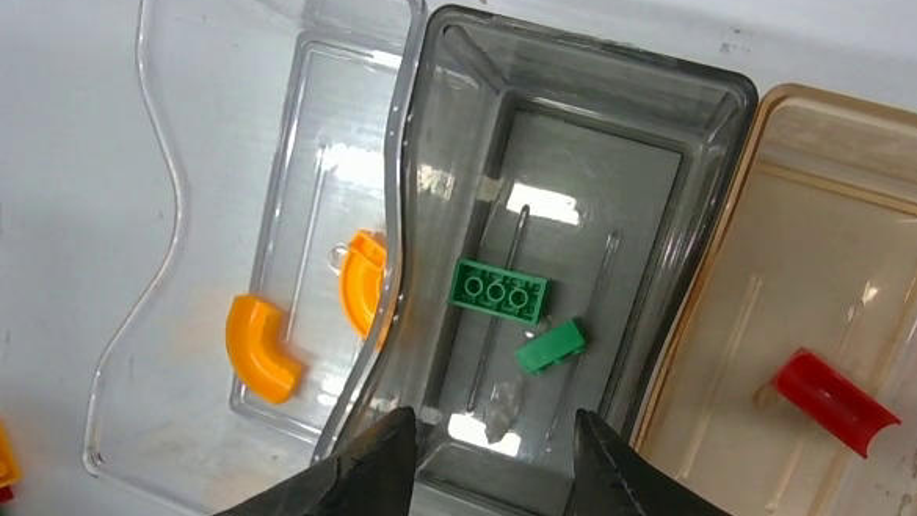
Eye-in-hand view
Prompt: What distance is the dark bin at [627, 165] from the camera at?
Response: 8.1 inches.

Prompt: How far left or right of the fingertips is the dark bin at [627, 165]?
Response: Right 1.7 inches.

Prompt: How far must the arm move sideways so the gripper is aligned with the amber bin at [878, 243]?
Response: Right 4.7 inches.

